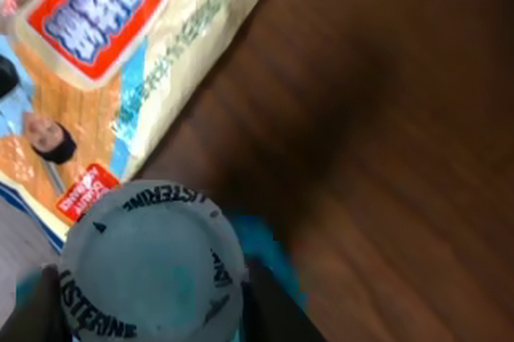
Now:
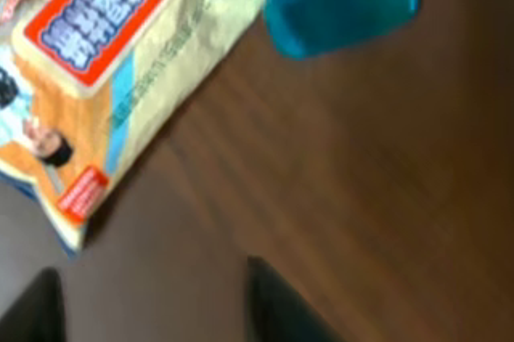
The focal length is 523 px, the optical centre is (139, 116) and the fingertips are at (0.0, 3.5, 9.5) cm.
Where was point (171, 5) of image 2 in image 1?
out of view
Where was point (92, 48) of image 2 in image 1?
[101, 38]
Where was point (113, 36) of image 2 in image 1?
[125, 21]
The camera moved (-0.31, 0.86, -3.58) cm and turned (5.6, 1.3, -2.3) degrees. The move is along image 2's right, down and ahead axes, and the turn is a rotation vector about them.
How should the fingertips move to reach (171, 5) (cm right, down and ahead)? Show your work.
Match in image 1: out of view, so can't triangulate
Depth by eye ≈ 27.0 cm
Right of the camera = (x − centre x) × depth / focal length = (171 − 139) × 27.0 / 523 = 1.7 cm
Down from the camera = (y − centre y) × depth / focal length = (5 − 116) × 27.0 / 523 = -5.7 cm
From the fingertips = (right, down, depth) − fingertips = (1.7, -5.7, 27.0) − (0.0, 3.5, 9.5) = (1.7, -9.2, 17.5) cm
Is that point where the fingertips would close? no
